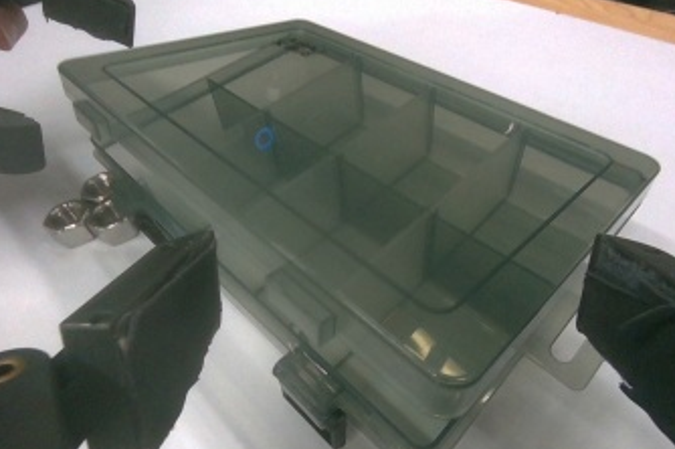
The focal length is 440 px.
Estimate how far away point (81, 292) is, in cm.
19.4
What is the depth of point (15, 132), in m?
0.141
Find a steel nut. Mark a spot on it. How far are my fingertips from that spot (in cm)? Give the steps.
Where the fingertips would meet: pixel (389, 261), depth: about 11.2 cm
Steel nut: pixel (65, 225), depth: about 20.6 cm
Ahead = object depth - fingertip depth = 20.6 - 11.2 = 9.4 cm
Right of the fingertips: about -14.6 cm
Down from the fingertips: about -1.1 cm
Distance = sqrt(ahead^2 + right^2 + down^2) = sqrt(9.4^2 + (-14.6)^2 + (-1.1)^2) = 17.4 cm
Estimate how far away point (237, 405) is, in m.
0.158
